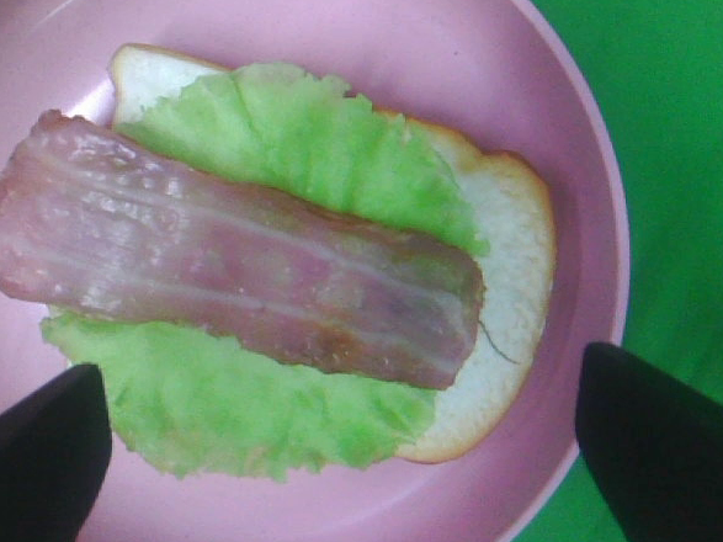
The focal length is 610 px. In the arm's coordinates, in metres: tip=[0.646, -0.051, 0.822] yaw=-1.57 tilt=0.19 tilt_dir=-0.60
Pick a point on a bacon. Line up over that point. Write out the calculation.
Bacon: at (101, 228)
Spot straight below the gripper: (309, 314)
Offset right in the picture ≈ -0.053 m
Offset up in the picture ≈ 0.024 m
Picture right, in the arm's axes = (cos(yaw), sin(yaw)) = (cos(-1.57), sin(-1.57)) = (0.001, -1.000)
Picture up, in the arm's axes = (-sin(yaw), cos(yaw)) = (1.000, 0.001)
Move = offset right × picture right + offset up × picture up = -0.053 × (0.001, -1.000) + 0.024 × (1.000, 0.001) = (0.024, 0.053) m
Target = tip + move = (0.646, -0.051) + (0.024, 0.053) = (0.670, 0.002) m
Length of the move = √(0.024² + 0.053²) = 0.058 m
Lined up before the move (within 0.02 m)? 0.058 ≥ 0.02, so no
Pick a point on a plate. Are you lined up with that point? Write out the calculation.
Plate: at (446, 44)
Spot straight below the gripper: (309, 314)
Offset right in the picture ≈ 0.042 m
Offset up in the picture ≈ 0.073 m
Picture right, in the arm's axes = (cos(yaw), sin(yaw)) = (cos(-1.57), sin(-1.57)) = (0.001, -1.000)
Picture up, in the arm's axes = (-sin(yaw), cos(yaw)) = (1.000, 0.001)
Move = offset right × picture right + offset up × picture up = 0.042 × (0.001, -1.000) + 0.073 × (1.000, 0.001) = (0.073, -0.042) m
Target = tip + move = (0.646, -0.051) + (0.073, -0.042) = (0.719, -0.093) m
Length of the move = √(0.073² + (-0.042)²) = 0.084 m
Lined up (within 0.02 m)? 0.084 ≥ 0.02, so no
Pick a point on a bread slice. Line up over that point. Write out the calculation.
Bread slice: at (506, 192)
Spot straight below the gripper: (309, 314)
Offset right in the picture ≈ 0.057 m
Offset up in the picture ≈ 0.032 m
Picture right, in the arm's axes = (cos(yaw), sin(yaw)) = (cos(-1.57), sin(-1.57)) = (0.001, -1.000)
Picture up, in the arm's axes = (-sin(yaw), cos(yaw)) = (1.000, 0.001)
Move = offset right × picture right + offset up × picture up = 0.057 × (0.001, -1.000) + 0.032 × (1.000, 0.001) = (0.032, -0.057) m
Target = tip + move = (0.646, -0.051) + (0.032, -0.057) = (0.678, -0.108) m
Length of the move = √(0.032² + (-0.057)²) = 0.065 m
Lined up before the move (within 0.02 m)? 0.065 ≥ 0.02, so no
